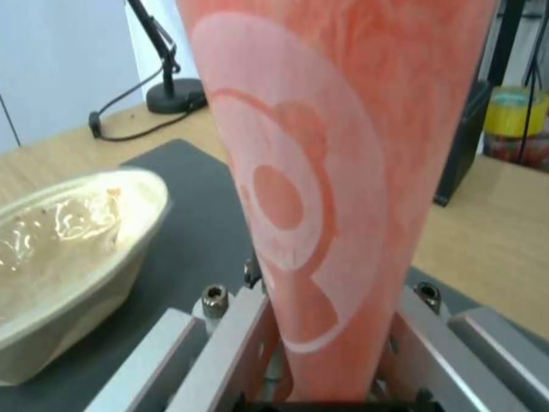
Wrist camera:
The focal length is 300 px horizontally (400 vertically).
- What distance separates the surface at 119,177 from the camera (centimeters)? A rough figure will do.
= 31
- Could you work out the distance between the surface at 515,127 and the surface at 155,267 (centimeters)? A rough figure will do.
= 70
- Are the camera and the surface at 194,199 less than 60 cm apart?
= yes
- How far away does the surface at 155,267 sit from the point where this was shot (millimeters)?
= 327
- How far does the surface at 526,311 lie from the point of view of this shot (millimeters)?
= 273
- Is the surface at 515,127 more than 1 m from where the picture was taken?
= no
